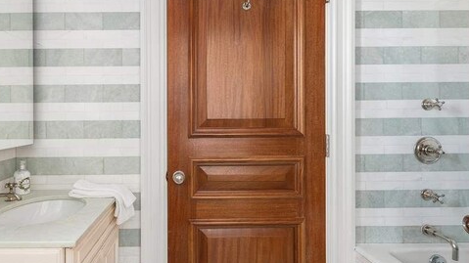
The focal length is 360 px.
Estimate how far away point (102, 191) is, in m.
1.680
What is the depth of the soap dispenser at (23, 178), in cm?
166.5
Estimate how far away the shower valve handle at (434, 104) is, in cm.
176.4
